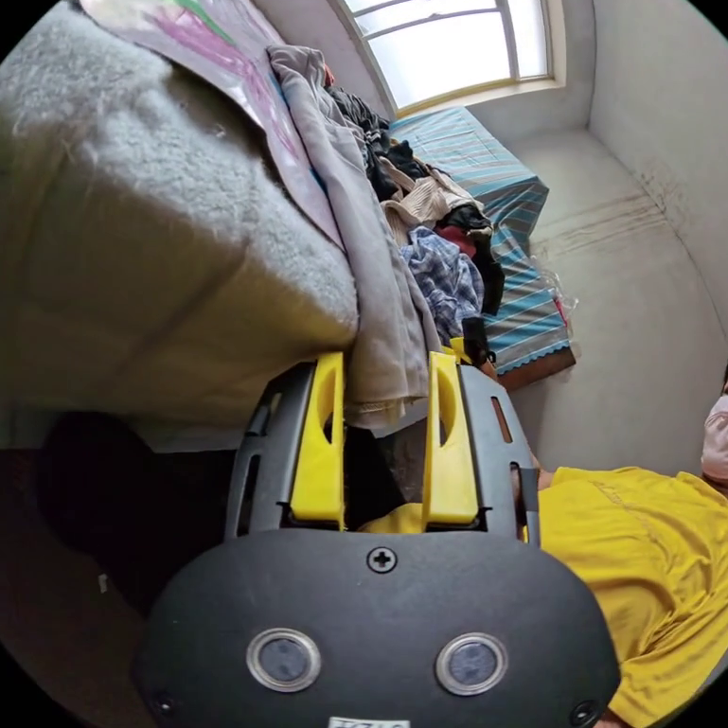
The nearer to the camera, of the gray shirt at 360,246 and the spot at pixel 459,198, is the gray shirt at 360,246.
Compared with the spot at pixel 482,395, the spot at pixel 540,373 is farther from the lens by 32.7in.
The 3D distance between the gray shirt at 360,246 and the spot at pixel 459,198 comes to 36.7in.
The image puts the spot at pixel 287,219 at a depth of 4.1in.
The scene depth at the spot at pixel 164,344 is 3.9in.
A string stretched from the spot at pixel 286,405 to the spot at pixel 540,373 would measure 43.5in.
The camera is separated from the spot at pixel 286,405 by 3.6in.
